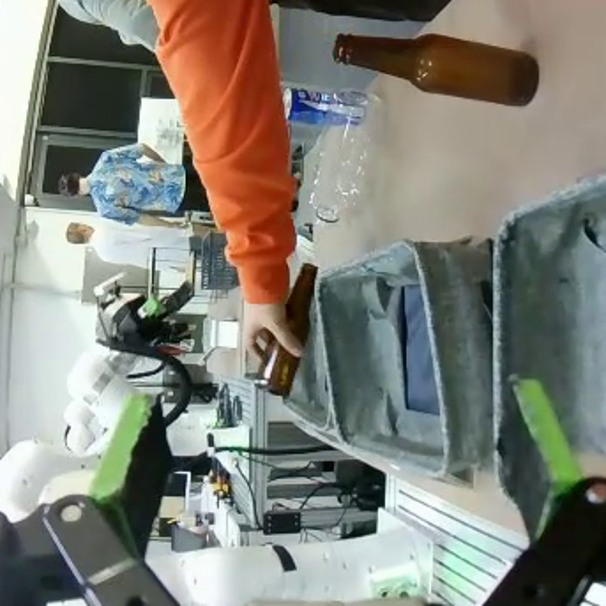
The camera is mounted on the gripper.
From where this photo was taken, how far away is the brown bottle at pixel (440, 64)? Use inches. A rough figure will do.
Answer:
21
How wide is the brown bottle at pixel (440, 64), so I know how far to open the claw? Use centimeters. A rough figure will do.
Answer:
5
